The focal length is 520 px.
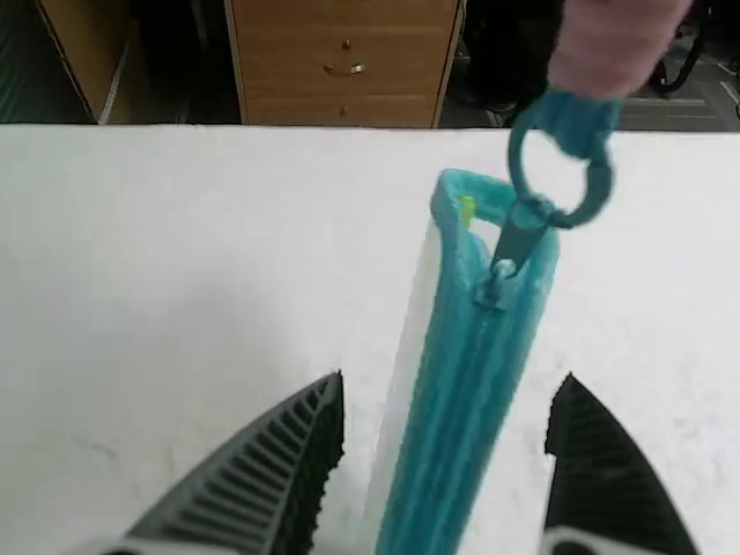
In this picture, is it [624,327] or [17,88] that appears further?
[17,88]

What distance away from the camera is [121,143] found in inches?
17.92

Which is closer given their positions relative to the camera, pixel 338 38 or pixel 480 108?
pixel 338 38

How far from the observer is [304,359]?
1.158 ft

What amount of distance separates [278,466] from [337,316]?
0.901 feet

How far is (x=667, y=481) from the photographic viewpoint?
32.7 cm

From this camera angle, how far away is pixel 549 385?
14.05 inches

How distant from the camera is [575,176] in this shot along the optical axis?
0.477 metres

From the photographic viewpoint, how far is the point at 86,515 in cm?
29.0

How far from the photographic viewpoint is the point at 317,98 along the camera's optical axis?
114.6cm

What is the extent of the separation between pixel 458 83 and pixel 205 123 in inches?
29.49

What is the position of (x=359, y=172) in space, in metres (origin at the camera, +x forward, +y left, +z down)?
(0.457, 0.009, -0.093)

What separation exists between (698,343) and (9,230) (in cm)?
51.9

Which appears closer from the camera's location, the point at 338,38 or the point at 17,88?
the point at 17,88

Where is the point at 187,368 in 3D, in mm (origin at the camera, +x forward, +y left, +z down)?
(343, 119, 58)

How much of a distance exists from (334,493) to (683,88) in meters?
1.836

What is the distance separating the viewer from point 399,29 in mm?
1049
